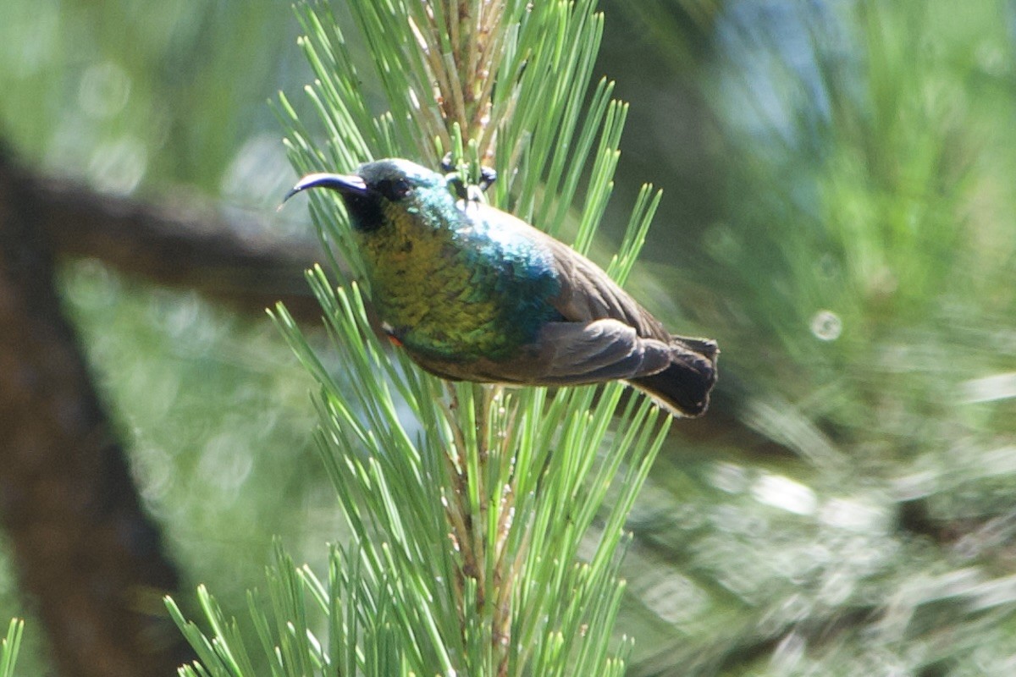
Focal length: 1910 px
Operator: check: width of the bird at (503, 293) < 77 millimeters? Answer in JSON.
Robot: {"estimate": true}
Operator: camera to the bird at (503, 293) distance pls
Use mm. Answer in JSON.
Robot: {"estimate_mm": 393}
